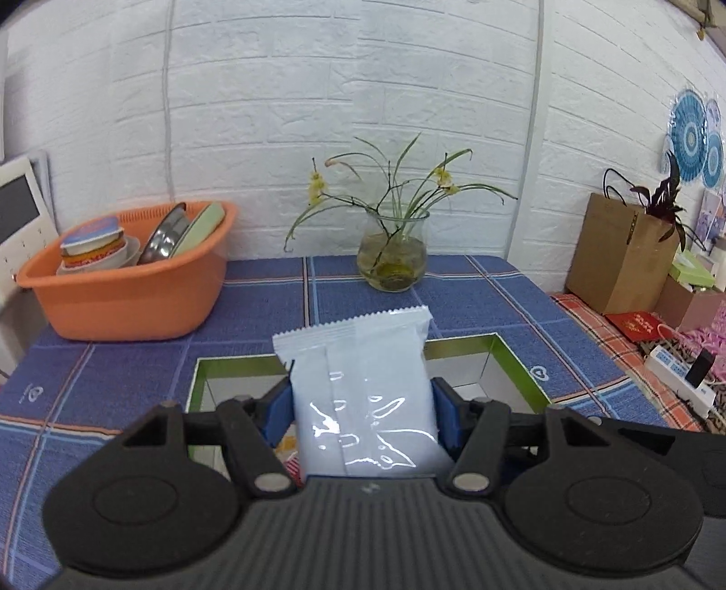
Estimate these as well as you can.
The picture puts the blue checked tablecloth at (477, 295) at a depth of 21 in.
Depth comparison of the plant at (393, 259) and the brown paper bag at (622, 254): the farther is the brown paper bag.
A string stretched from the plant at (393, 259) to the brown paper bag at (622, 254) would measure 20 in.
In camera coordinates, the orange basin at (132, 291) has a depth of 12 in.
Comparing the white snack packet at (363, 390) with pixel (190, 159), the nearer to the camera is the white snack packet at (363, 390).
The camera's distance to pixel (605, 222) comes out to 25 in.
